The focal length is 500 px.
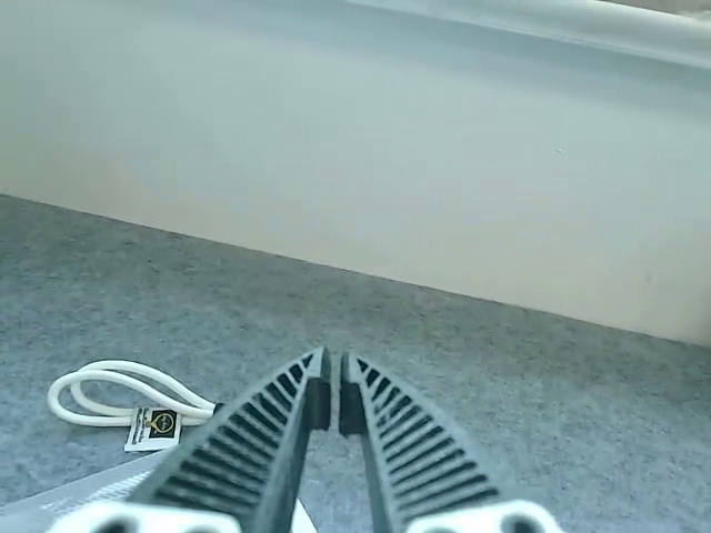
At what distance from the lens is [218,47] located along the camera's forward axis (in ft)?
1.439

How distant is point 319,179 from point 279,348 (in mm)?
174

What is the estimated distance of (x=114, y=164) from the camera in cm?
51.5

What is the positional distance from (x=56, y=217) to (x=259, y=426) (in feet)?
1.738

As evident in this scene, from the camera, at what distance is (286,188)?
492mm

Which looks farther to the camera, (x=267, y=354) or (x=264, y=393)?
(x=267, y=354)

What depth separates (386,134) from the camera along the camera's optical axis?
0.449 metres

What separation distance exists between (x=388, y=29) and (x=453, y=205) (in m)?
0.162

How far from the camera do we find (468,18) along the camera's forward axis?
38.3 cm

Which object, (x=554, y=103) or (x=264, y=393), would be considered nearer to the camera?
(x=264, y=393)

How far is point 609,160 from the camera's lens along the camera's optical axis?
0.427 metres

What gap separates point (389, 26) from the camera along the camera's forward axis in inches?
15.95

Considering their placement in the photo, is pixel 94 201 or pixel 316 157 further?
pixel 94 201

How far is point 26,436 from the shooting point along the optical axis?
0.285 m

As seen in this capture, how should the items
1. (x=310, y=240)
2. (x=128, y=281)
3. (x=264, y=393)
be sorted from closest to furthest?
(x=264, y=393) → (x=128, y=281) → (x=310, y=240)

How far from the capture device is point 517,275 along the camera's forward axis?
49.2 centimetres

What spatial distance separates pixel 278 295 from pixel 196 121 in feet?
0.604

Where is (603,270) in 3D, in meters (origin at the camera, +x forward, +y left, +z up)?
(0.473, -0.222, -0.003)

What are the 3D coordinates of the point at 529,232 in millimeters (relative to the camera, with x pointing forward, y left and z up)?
(469, -151, 32)

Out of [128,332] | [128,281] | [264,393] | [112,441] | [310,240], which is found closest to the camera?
[264,393]

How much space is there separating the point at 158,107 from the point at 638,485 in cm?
49.9

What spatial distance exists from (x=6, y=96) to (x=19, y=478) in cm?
41.0

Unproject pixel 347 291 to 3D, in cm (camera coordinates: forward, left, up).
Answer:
(48.9, 2.0, -2.4)
